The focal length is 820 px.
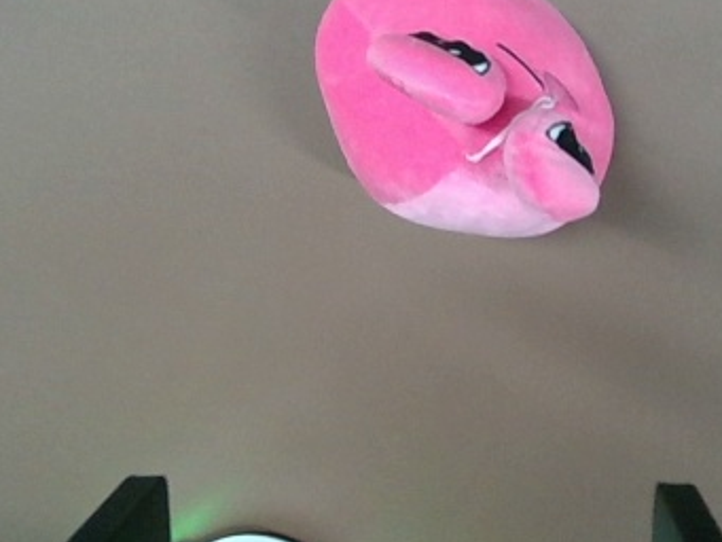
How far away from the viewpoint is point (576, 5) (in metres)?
0.499

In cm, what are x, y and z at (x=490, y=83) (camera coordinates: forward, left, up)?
(35.3, -5.7, 8.2)

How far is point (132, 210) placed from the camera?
2.003 ft

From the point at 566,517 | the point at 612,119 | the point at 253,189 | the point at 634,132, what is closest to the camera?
the point at 612,119

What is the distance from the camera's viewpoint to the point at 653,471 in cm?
60.3

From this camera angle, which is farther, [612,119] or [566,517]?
[566,517]

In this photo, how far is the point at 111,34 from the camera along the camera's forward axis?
567 mm

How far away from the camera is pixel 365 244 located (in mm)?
584

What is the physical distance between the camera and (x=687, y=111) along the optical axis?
0.508 m

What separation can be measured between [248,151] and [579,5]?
24.3cm

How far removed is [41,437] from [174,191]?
0.245m

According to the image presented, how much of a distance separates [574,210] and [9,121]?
1.393 ft

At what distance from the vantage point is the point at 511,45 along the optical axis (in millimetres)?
407

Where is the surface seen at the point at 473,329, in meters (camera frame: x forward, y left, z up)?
(0.591, -0.082, -0.042)

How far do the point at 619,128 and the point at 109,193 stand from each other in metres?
0.361

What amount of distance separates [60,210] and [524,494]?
0.404m

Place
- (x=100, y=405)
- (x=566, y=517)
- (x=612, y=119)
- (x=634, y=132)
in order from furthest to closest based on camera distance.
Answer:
1. (x=100, y=405)
2. (x=566, y=517)
3. (x=634, y=132)
4. (x=612, y=119)

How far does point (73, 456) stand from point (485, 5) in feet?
1.631

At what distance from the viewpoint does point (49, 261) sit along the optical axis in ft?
2.093

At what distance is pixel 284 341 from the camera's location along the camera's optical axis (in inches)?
24.56

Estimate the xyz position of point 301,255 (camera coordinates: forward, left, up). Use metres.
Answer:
(0.597, 0.041, 0.012)

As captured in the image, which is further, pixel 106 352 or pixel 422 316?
pixel 106 352

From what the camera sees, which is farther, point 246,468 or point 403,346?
point 246,468
